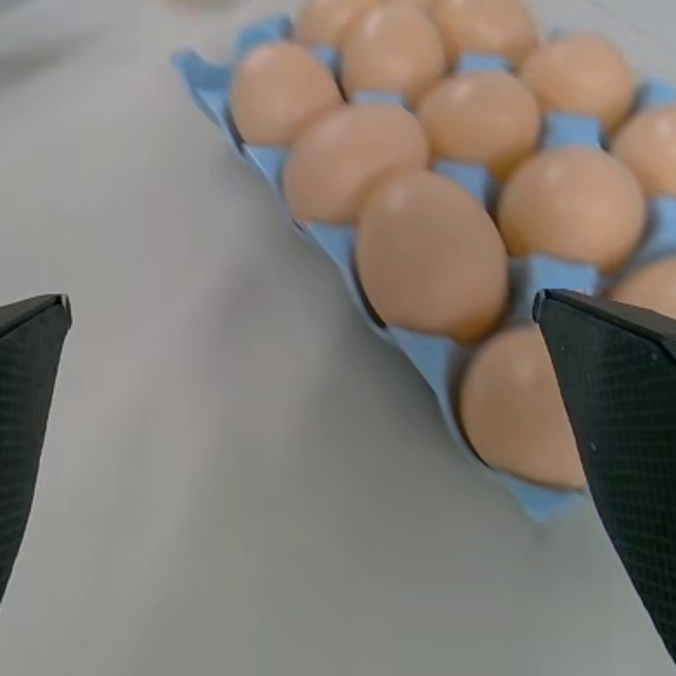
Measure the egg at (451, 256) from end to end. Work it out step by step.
Physical size ≈ 4.1 cm
Edge pixels: (356, 246), (506, 263)
Size in pixels = sqrt((506 - 356)^2 + (263 - 246)^2) = 151 px
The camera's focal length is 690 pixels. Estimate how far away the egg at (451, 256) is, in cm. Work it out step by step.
Depth = focal length * physical size / size in pixels = 690 * 4.1 / 151 = 18.7 cm
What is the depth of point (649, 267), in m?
0.186
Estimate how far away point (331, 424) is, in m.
0.205
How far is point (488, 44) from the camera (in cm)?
26.7
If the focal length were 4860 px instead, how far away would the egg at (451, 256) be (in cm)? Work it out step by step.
Depth = focal length * physical size / size in pixels = 4860 * 4.1 / 151 = 132.0 cm
